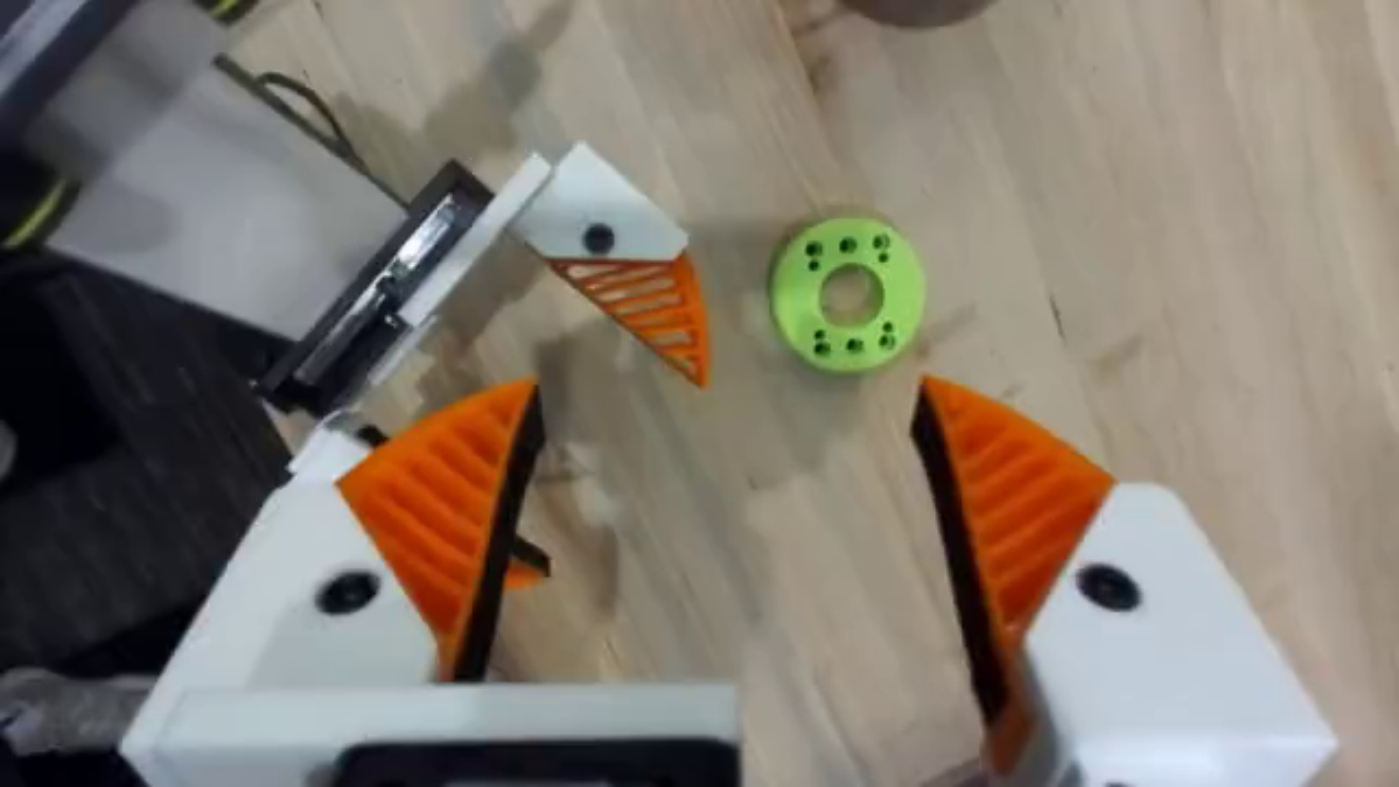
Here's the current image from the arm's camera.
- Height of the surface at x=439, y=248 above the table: 19.0 centimeters.
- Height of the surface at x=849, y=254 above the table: 1.9 centimeters.
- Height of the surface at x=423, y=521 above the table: 35.1 centimeters.
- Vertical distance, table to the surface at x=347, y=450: 18.0 centimeters.
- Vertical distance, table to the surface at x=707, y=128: 0.0 centimeters.
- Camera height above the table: 45.7 centimeters.
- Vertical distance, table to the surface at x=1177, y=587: 37.5 centimeters.
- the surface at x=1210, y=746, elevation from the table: 39.3 centimeters.
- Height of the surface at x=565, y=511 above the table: 0.0 centimeters.
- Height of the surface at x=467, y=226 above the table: 18.9 centimeters.
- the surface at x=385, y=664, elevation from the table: 37.9 centimeters.
